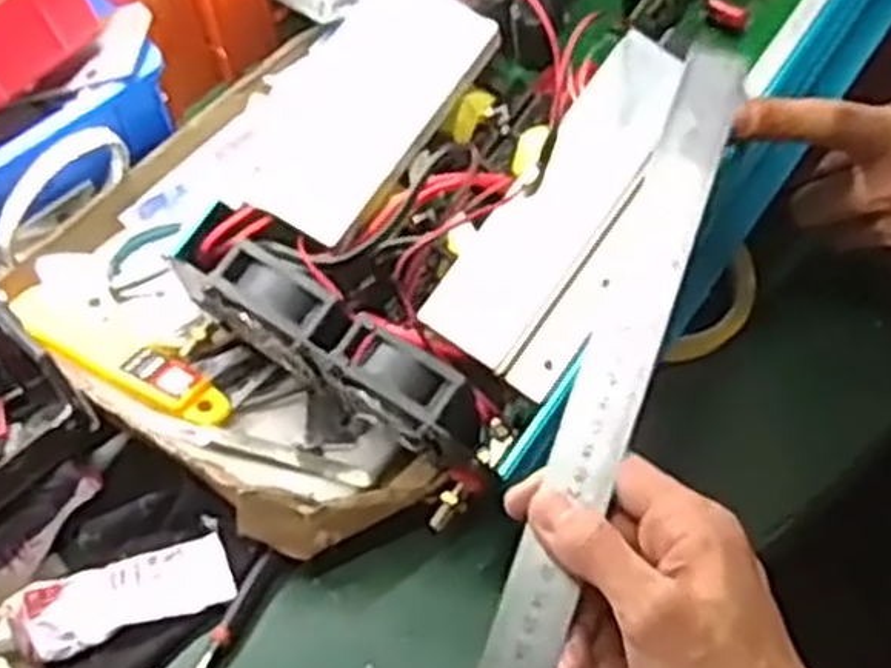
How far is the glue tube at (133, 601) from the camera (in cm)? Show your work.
Opposite edges: (15, 634), (228, 563)
Physical span ≈ 10.5 cm
Span in the image = √((228 − 15)² + (634 − 563)²) = 225 px
Focal length ≈ 1110 px
Depth = focal length × physical span ÷ span in the image = 1110 × 10.5 ÷ 225 = 51.8 cm
